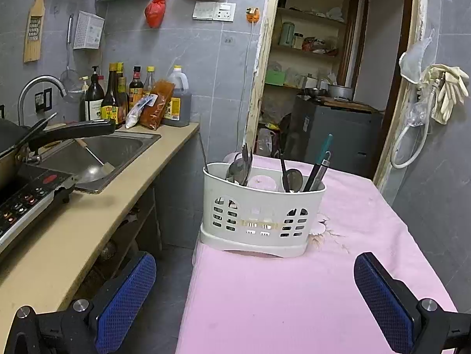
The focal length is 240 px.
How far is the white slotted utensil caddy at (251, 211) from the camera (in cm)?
37.6
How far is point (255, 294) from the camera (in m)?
0.314
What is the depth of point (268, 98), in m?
2.125
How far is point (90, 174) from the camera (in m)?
0.716
